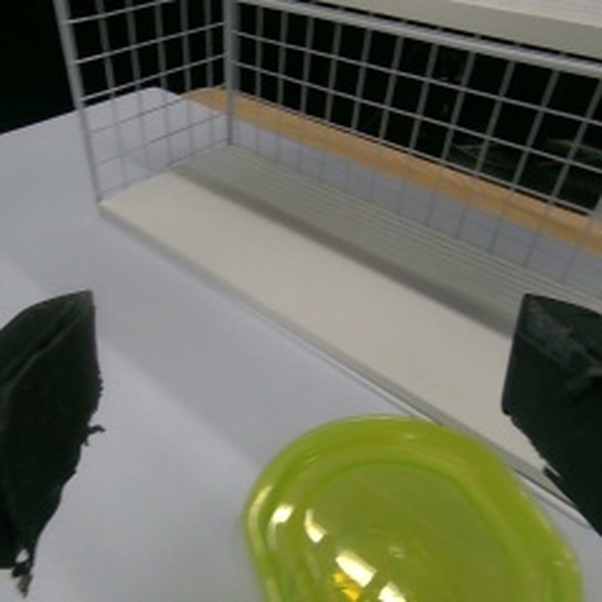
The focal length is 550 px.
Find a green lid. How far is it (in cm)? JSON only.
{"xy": [412, 520], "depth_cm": 19.1}
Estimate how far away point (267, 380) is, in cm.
31.7
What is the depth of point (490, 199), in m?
0.505
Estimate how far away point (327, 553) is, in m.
0.182
